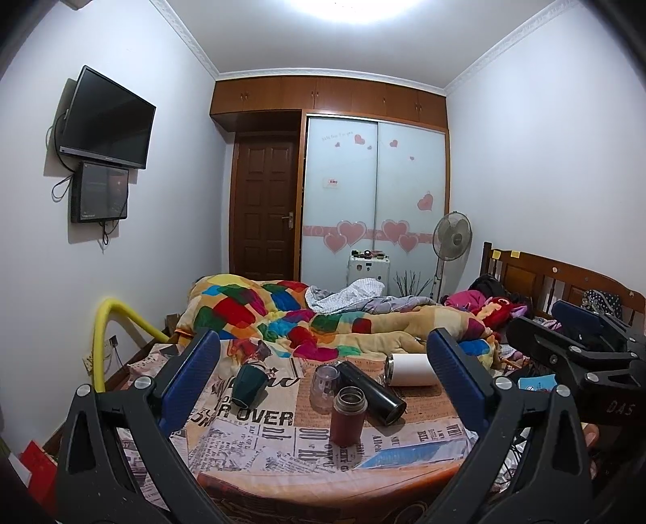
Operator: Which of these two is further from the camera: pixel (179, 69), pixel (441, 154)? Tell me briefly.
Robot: Probably pixel (441, 154).
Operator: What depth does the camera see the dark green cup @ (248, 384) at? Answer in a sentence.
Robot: It's 46.2 centimetres away.
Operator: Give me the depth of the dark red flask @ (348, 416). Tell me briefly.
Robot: Approximately 34.2 centimetres.
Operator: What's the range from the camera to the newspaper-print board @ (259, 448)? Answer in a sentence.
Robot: It's about 34.8 centimetres away.
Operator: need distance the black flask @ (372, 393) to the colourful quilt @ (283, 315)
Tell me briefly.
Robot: Roughly 74.6 centimetres in a straight line.
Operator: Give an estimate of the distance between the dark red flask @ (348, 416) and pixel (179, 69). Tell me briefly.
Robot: Estimated: 234.2 centimetres.
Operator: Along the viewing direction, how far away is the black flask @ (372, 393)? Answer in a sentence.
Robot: The depth is 45.0 centimetres.
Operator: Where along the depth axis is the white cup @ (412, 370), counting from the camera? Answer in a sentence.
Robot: The white cup @ (412, 370) sits about 50.6 centimetres away.
